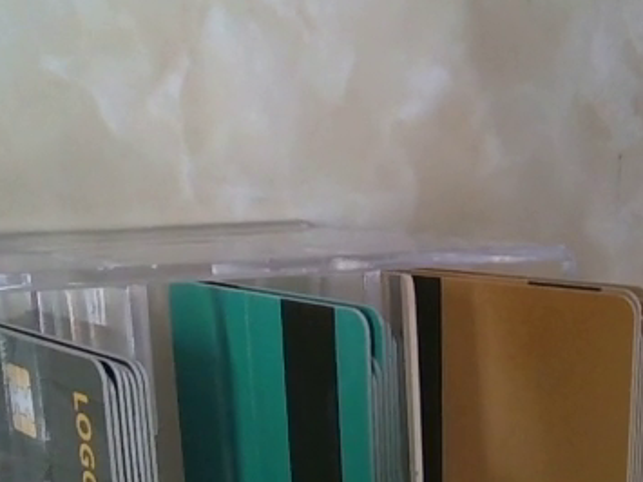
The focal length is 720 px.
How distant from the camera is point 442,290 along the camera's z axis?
0.384 ft

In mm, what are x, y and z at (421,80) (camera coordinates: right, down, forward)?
(24, -38, 172)

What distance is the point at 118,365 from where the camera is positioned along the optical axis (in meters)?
0.095

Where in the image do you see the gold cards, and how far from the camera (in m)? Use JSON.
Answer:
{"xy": [538, 432], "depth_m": 0.105}

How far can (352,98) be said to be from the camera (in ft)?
0.544

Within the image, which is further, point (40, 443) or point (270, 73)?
point (270, 73)

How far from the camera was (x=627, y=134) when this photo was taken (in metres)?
0.197

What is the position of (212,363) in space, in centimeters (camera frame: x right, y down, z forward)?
(-1.8, 2.1, 12.5)

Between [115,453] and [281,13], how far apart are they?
0.101 metres

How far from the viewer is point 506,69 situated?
180 mm

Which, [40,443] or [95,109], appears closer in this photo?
[40,443]

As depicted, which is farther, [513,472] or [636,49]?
[636,49]

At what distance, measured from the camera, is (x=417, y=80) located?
0.171 meters

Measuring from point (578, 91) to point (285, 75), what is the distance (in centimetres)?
8.2

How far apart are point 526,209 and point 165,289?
0.095m

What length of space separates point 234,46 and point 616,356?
0.332ft

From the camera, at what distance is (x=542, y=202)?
0.615 feet

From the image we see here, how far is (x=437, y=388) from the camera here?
4.65 inches
